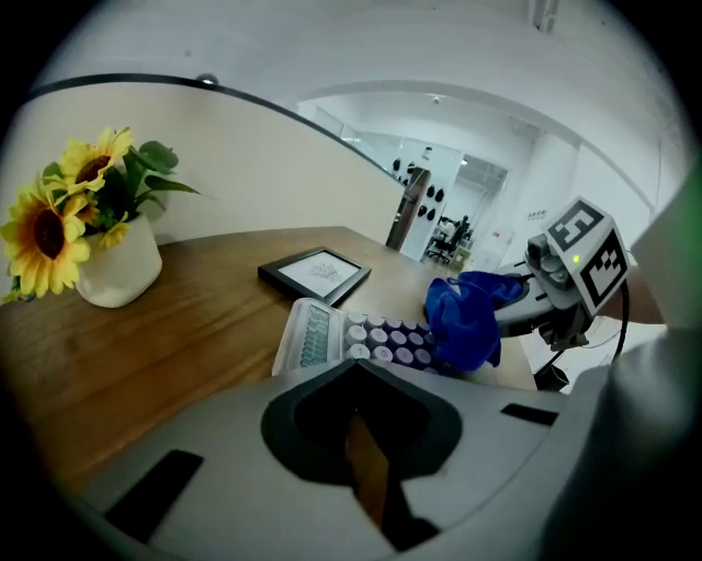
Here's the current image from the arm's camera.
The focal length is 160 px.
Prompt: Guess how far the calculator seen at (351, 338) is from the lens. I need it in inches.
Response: Maybe 5.4 in.

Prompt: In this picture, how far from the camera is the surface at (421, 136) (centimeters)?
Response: 245.2 cm.

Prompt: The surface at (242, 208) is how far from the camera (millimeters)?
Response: Maybe 287 mm.

